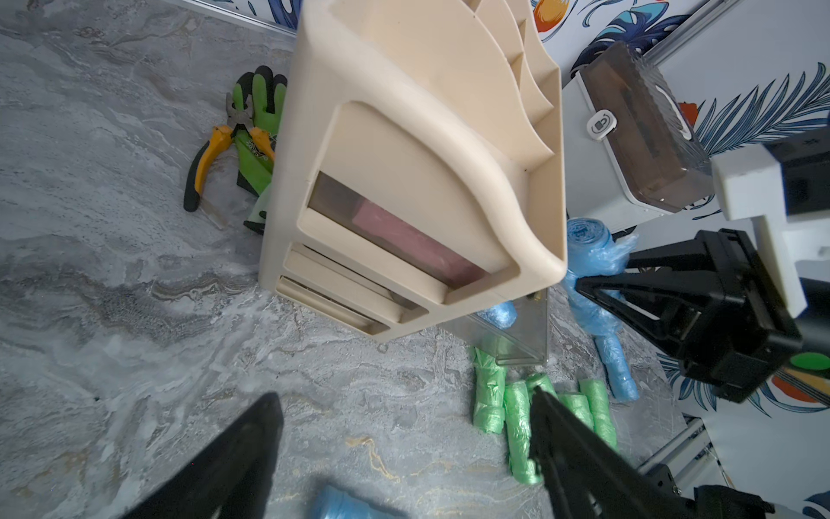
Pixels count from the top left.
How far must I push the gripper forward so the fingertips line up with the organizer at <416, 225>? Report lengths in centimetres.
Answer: around 8.6 centimetres
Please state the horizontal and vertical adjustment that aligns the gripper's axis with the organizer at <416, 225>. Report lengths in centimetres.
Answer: right: 0.4 centimetres; up: 2.4 centimetres
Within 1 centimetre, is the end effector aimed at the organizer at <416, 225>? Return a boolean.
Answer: false
